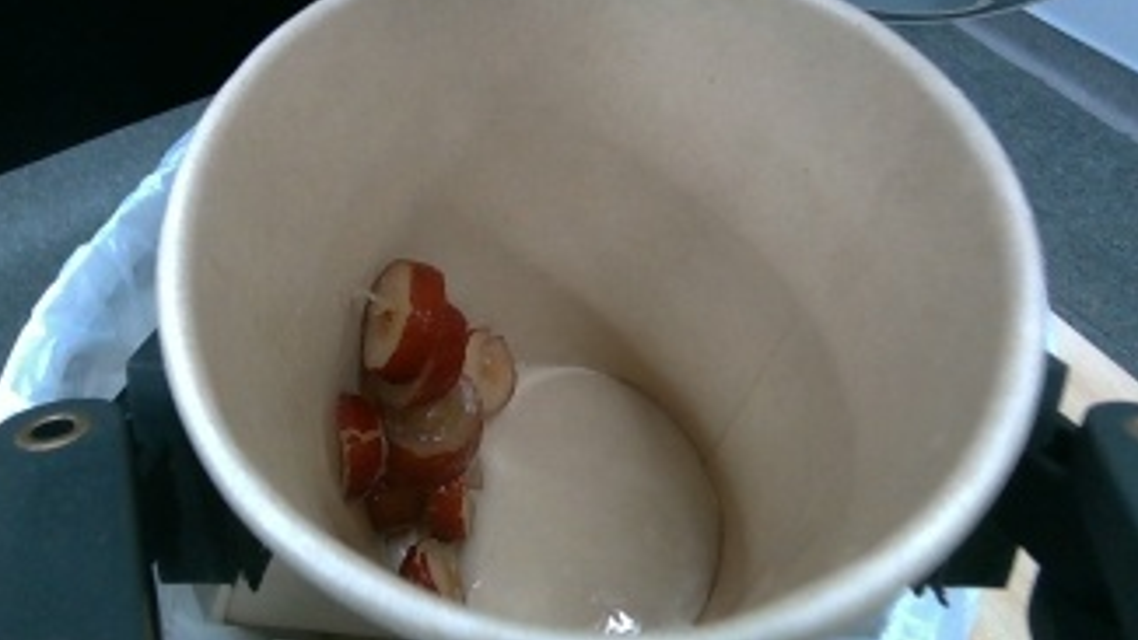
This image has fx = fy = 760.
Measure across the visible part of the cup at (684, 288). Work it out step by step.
True span ≈ 7.9 cm
Edge pixels: (159, 288), (1041, 288)
Span in the image = 1041 − 159 = 882 px
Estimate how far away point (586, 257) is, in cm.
15.3
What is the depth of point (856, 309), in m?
0.093
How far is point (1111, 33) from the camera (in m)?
1.311
